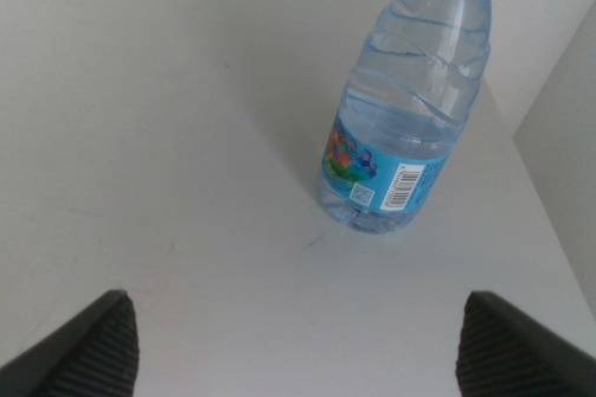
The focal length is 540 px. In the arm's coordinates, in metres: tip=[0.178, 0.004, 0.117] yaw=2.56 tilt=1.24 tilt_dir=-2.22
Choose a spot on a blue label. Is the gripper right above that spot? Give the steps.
Blue label: pixel (383, 177)
Spot straight below the gripper: below the picture
Error right in the picture ≈ 0.062 m
Error up in the picture ≈ 0.142 m
Picture right, in the arm's axes = (cos(yaw), sin(yaw)) = (cos(2.56), sin(2.56)) = (-0.836, 0.549)
Picture up, in the arm's axes = (-sin(yaw), cos(yaw)) = (-0.549, -0.836)
Move = error right * picture right + error up * picture up = 0.062 * (-0.836, 0.549) + 0.142 * (-0.549, -0.836) = (-0.130, -0.085) m
Goal = tip + move = (0.178, 0.004) + (-0.130, -0.085) = (0.048, -0.081) m
Length of the move = sqrt((-0.130)^2 + (-0.085)^2) = 0.155 m
Lined up (within 0.02 m)? 0.155 >= 0.02, so no
